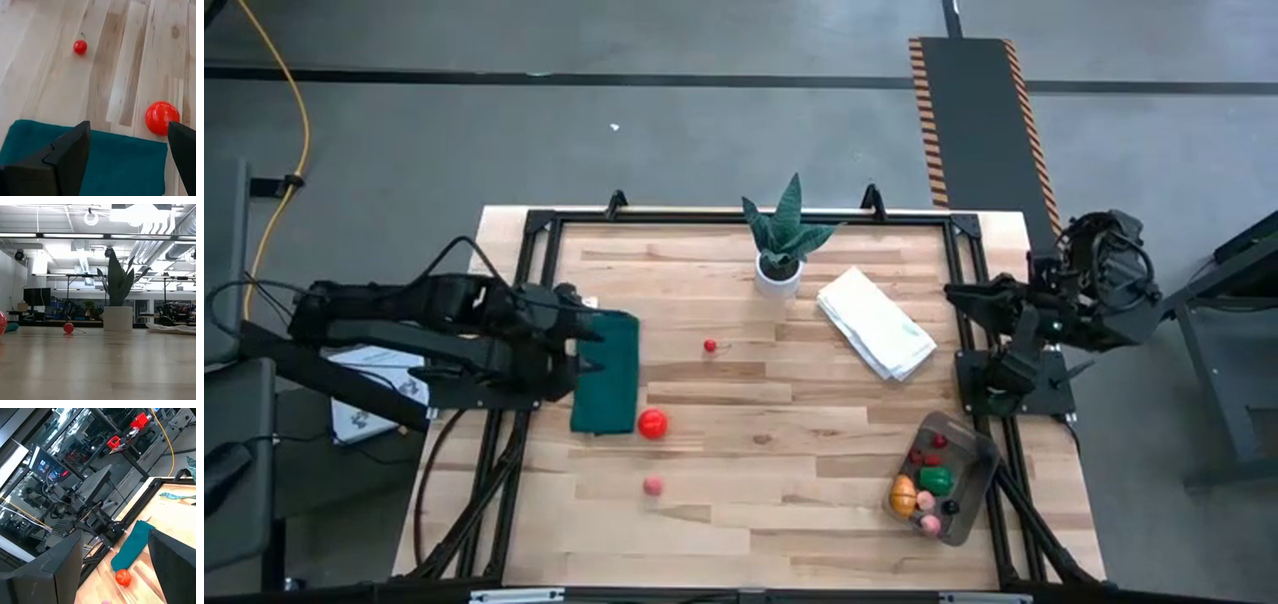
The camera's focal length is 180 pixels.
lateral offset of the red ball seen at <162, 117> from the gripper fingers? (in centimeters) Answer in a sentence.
The left-right offset of the red ball seen at <162, 117> with respect to the end effector is 5.9 cm right.
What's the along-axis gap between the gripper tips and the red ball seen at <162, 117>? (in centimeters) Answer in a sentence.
For the fingertips to be even with the red ball seen at <162, 117>, the arm must advance 14.7 cm.
